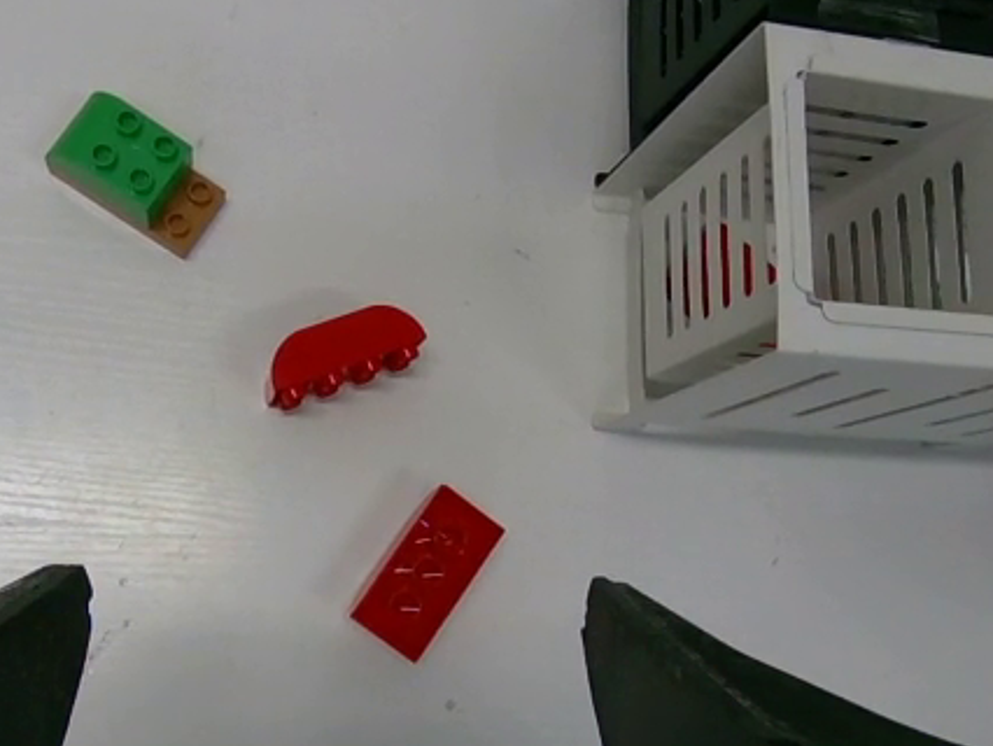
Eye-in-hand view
Of the red lego at 448,542 and the green lego at 117,157, the manipulator's fingertips sit nearer to the red lego.
